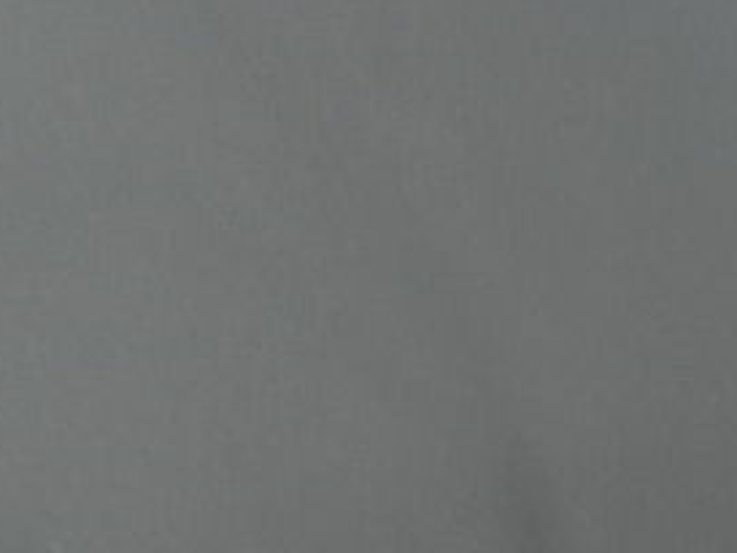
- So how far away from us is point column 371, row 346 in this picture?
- 0.206 meters
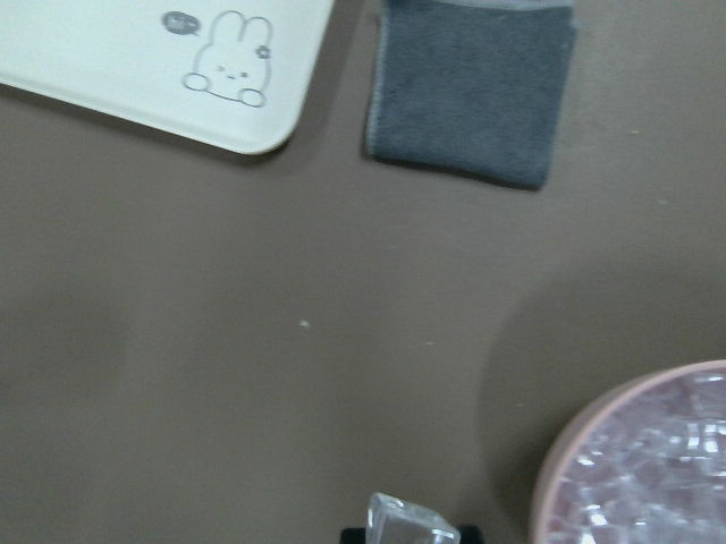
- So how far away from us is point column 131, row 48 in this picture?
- 0.373 meters
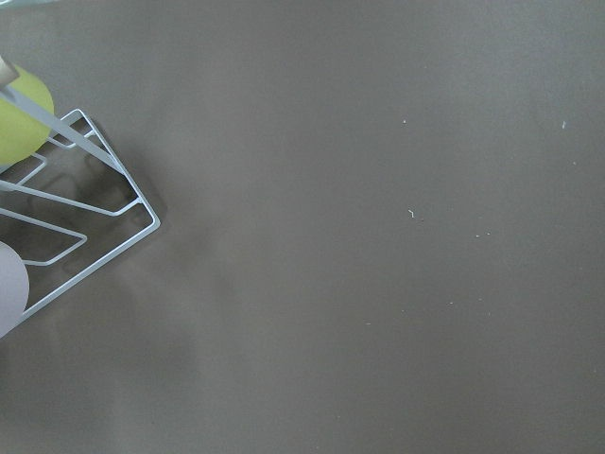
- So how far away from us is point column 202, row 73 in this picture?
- 0.419 meters
